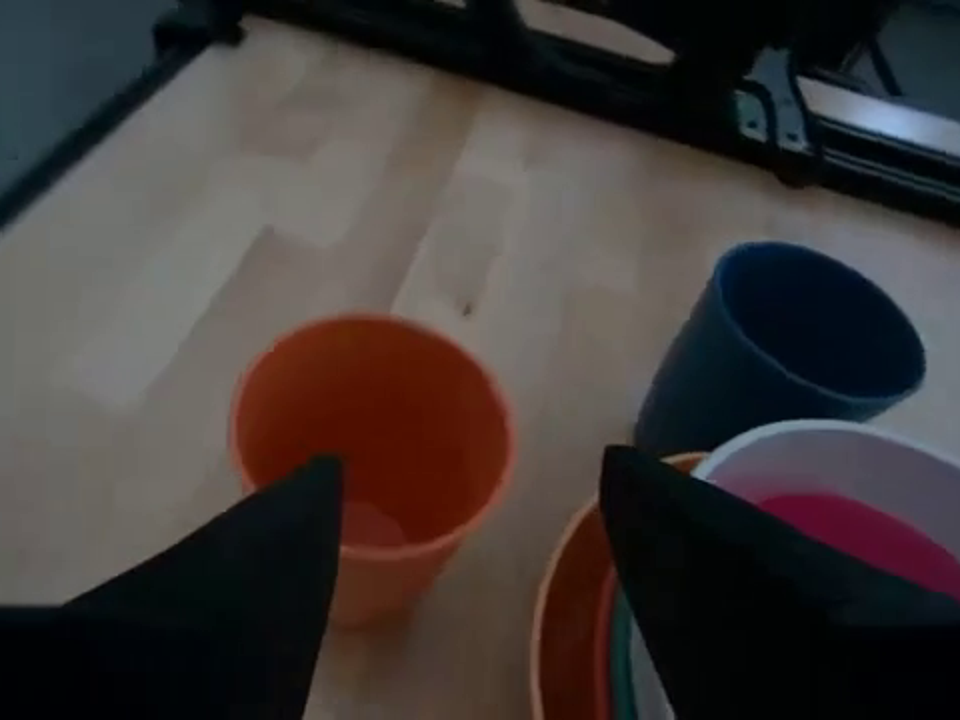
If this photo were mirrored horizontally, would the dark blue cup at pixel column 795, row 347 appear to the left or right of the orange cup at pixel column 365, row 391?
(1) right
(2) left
2
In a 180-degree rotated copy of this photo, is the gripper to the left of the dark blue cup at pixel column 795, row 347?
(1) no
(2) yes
1
